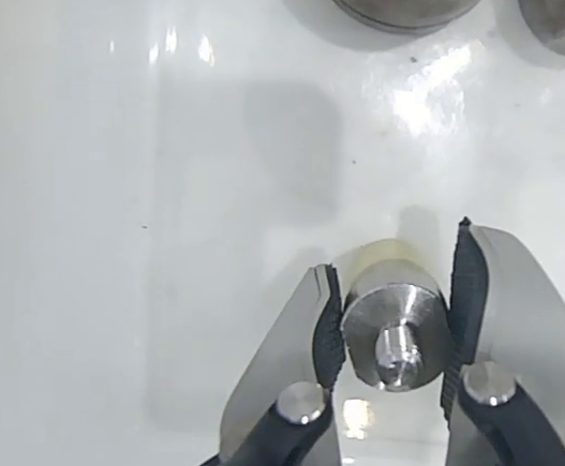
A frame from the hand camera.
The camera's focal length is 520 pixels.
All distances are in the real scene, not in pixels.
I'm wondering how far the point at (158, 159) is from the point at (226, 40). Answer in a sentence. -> The distance of the point at (226, 40) from the point at (158, 159) is about 0.036m.
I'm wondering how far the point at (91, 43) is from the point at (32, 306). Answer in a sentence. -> The distance of the point at (32, 306) from the point at (91, 43) is about 0.075m.
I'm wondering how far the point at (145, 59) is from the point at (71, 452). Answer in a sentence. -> The distance of the point at (71, 452) from the point at (145, 59) is about 0.122m.
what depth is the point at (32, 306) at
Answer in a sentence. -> The distance from the camera to the point at (32, 306) is 0.165m.
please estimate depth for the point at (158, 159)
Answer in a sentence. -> Seen from the camera, the point at (158, 159) lies at a depth of 0.151m.
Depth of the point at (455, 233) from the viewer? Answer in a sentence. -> In this image, the depth of the point at (455, 233) is roughly 0.144m.
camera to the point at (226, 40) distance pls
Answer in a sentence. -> Looking through the camera, the point at (226, 40) is about 0.142m away.
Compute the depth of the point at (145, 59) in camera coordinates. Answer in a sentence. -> Looking through the camera, the point at (145, 59) is about 0.145m away.
